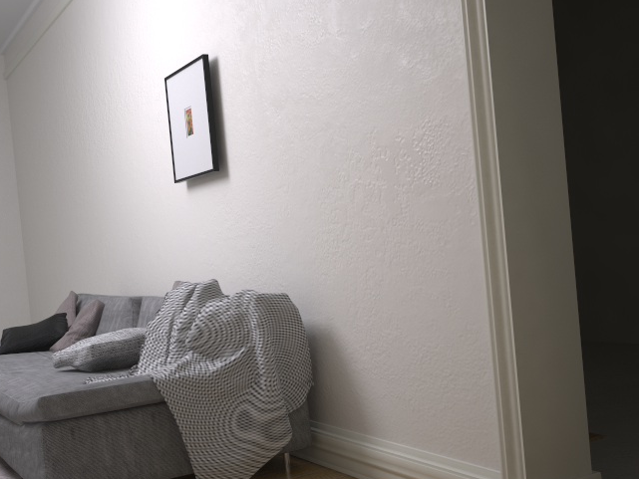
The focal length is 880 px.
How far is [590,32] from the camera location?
262 inches

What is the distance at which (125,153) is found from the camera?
5829mm

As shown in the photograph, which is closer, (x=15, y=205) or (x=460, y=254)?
(x=460, y=254)

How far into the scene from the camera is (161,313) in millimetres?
3829

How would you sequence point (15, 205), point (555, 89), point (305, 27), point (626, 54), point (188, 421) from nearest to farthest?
point (555, 89), point (188, 421), point (305, 27), point (626, 54), point (15, 205)

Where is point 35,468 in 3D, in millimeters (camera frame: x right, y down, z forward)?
(-1047, 846, 3256)

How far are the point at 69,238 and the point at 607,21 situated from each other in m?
4.57

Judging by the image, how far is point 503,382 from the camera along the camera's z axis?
2643 millimetres

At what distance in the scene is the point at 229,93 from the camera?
169 inches

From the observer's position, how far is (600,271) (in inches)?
265

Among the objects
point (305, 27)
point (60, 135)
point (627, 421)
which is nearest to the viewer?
point (305, 27)

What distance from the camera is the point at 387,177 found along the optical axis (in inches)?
124

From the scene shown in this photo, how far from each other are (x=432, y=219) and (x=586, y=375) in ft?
9.37

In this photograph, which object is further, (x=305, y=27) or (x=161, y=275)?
(x=161, y=275)

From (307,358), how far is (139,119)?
8.17ft

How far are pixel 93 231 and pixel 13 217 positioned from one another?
281cm

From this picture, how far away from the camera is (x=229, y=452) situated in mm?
3345

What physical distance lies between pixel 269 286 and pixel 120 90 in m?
2.36

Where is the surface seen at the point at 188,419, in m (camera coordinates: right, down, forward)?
(-0.49, 0.68, 3.31)

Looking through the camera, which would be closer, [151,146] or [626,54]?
[151,146]

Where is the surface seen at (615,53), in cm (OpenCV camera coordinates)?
(217, -136, 646)

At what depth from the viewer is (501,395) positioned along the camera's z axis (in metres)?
2.65

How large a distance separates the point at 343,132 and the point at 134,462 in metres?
1.47
